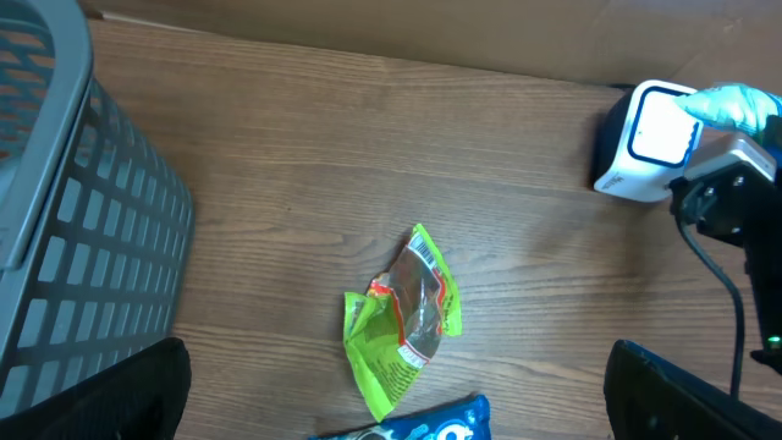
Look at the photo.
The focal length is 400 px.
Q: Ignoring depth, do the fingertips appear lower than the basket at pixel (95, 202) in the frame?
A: Yes.
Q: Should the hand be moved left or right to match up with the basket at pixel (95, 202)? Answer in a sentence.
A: Aligning the TCP with the basket requires a shift to the left.
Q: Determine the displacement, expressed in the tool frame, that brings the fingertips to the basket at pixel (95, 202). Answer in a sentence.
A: The TCP reaches the basket at pixel (95, 202) after a tool-frame translation of 20.3 centimetres left, 3.4 centimetres down and 17.5 centimetres forward.
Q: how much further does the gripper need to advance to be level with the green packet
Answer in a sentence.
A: Along the tool axis, the green packet sits beyond the tool tip by 25.0 centimetres.
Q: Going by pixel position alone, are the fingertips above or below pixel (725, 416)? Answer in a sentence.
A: In the picture, the fingertips are above pixel (725, 416).
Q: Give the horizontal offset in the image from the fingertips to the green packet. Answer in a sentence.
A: Taken left-right from the claw, the green packet is located 0.7 centimetres right.
